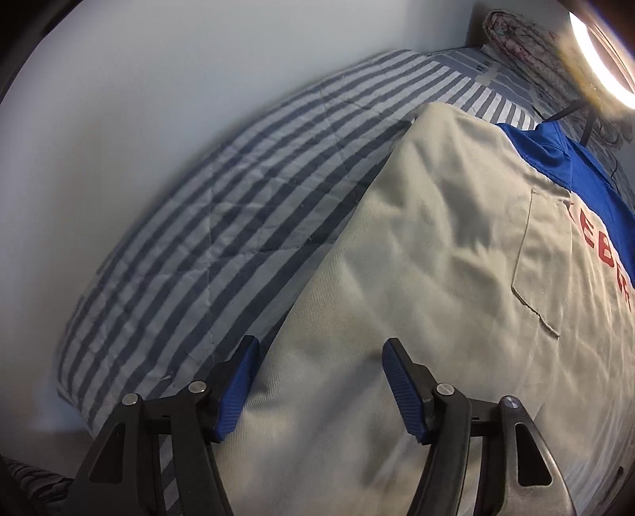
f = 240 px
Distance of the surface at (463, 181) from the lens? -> 7 in.
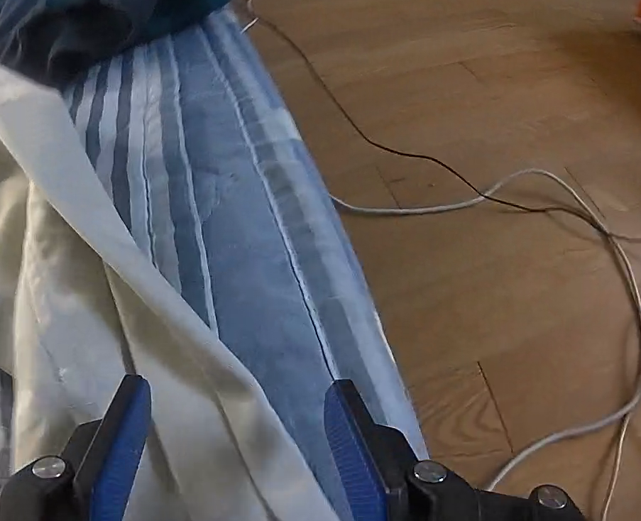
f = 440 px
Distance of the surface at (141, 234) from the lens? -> 8 in.
